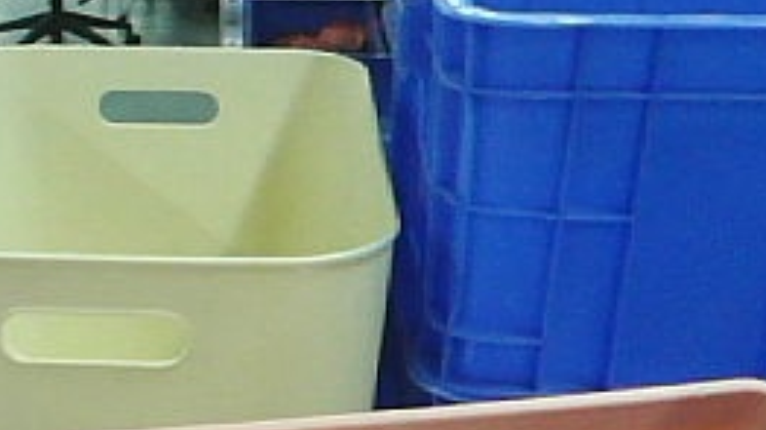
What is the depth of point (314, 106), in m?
0.91
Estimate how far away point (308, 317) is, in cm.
59.4
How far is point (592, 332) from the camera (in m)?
0.62
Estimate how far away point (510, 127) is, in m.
0.58
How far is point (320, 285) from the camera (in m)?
0.59
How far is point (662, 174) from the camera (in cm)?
58.6
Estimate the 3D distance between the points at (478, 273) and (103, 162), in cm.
38.5
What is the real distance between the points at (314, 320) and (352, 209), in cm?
33.3
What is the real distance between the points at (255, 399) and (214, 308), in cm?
4.6
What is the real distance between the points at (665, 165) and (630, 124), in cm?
2.3
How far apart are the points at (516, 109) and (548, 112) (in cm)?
1.3
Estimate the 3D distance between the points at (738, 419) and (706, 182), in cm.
21.0
